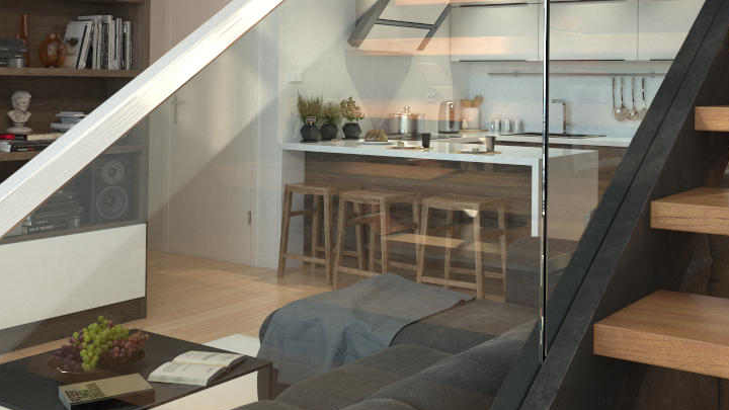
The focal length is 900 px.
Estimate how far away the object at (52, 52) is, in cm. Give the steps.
Opposite edges: (52, 33), (52, 67)
Real size ≈ 16.7 cm
Size in the image = 67 − 33 = 34 px
Depth = focal length × real size ÷ size in the image = 900 × 16.7 ÷ 34 = 442.1 cm
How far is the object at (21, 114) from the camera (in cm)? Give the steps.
Opposite edges: (19, 90), (19, 133)
Real size ≈ 21.0 cm
Size in the image = 133 − 90 = 43 px
Depth = focal length × real size ÷ size in the image = 900 × 21.0 ÷ 43 = 439.5 cm
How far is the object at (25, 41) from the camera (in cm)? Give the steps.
Opposite edges: (23, 13), (25, 67)
Real size ≈ 26.2 cm
Size in the image = √((25 − 23)² + (67 − 13)²) = 54 px
Depth = focal length × real size ÷ size in the image = 900 × 26.2 ÷ 54 = 436.7 cm
